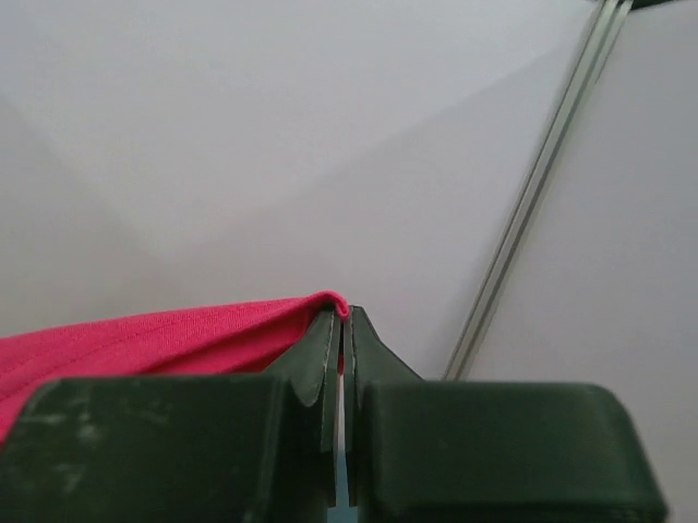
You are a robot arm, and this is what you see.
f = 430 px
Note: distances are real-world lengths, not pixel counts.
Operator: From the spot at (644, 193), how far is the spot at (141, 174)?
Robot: They're about 27.2 inches apart.
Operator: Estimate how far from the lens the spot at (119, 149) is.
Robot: About 25.4 inches.
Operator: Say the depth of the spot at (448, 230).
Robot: Around 28.0 inches.
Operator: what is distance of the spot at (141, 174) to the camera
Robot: 26.0 inches or so.
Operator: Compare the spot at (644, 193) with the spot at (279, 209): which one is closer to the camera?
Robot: Looks like the spot at (644, 193).
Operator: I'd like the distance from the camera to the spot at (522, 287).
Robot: It's roughly 26.7 inches from the lens.
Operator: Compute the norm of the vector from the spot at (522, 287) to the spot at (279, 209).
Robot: approx 16.1 inches
